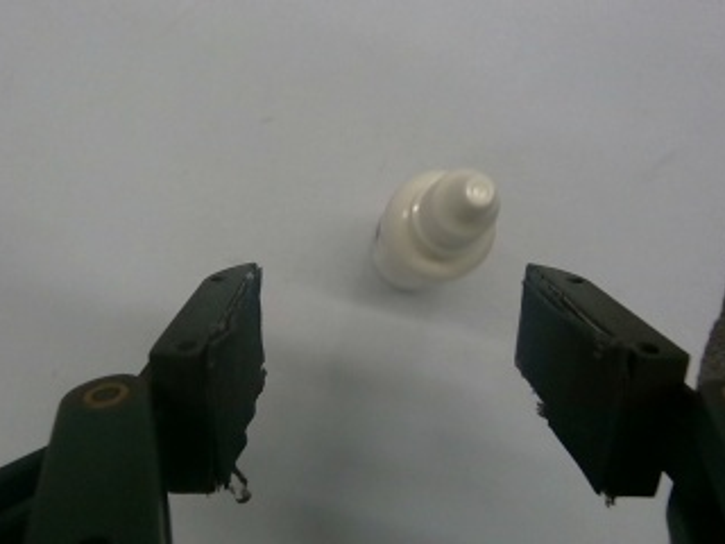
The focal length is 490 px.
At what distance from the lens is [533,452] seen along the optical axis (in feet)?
0.592

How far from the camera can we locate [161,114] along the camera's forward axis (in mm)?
182

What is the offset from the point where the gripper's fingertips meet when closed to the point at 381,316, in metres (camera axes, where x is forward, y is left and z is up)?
(0.068, -0.001, -0.010)

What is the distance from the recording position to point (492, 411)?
0.593 feet

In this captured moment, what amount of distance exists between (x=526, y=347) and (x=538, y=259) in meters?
0.092

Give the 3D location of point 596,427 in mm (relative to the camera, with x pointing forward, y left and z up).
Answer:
(78, -37, -24)

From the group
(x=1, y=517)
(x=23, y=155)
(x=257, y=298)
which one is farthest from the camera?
(x=23, y=155)

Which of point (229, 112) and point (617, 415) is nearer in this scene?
point (617, 415)

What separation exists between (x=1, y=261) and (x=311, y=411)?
0.411 ft

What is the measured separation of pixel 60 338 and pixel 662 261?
0.737 feet

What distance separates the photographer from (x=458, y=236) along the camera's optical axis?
13.3cm

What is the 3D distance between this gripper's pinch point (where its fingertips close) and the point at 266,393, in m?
0.084

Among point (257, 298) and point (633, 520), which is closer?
point (257, 298)

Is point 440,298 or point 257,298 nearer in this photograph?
point 257,298

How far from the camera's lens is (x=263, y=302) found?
179 mm

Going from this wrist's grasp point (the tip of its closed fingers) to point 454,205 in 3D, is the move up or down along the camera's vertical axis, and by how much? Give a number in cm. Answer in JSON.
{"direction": "up", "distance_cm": 2.3}

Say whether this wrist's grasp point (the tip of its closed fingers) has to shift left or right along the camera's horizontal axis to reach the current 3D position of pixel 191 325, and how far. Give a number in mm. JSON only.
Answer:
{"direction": "left", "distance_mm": 32}

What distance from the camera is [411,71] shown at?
0.618 ft

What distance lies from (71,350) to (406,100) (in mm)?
154

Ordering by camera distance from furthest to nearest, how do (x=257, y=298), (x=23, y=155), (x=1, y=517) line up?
(x=23, y=155), (x=257, y=298), (x=1, y=517)

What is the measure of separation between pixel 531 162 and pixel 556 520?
0.433 ft

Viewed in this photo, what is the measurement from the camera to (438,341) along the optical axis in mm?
181

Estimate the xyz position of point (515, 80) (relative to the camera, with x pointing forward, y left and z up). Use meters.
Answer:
(0.191, -0.059, 0.074)

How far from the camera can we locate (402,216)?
0.146 meters

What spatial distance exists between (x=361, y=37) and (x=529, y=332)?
0.458 feet

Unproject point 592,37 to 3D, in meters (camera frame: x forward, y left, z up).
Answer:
(0.194, -0.090, 0.092)

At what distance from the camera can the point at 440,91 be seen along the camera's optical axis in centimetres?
18.9
